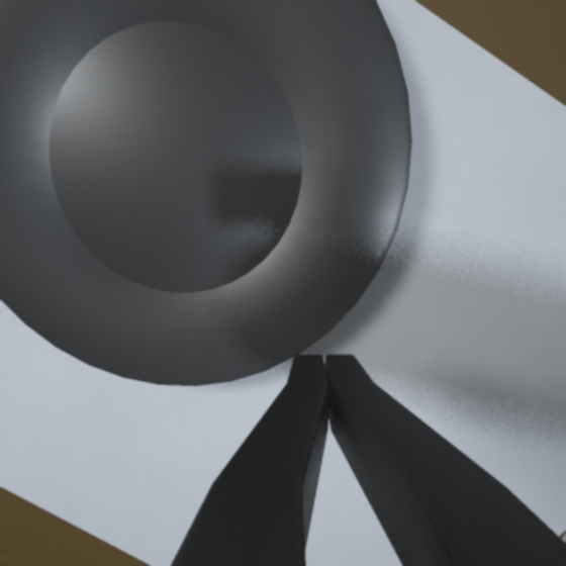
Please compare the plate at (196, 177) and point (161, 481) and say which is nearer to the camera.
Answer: plate at (196, 177)
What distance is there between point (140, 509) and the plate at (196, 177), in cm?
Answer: 20.9
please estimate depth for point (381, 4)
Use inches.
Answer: 5.6
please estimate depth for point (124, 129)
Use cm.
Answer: 15.5
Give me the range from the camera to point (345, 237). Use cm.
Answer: 15.2
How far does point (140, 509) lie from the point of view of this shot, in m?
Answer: 0.206
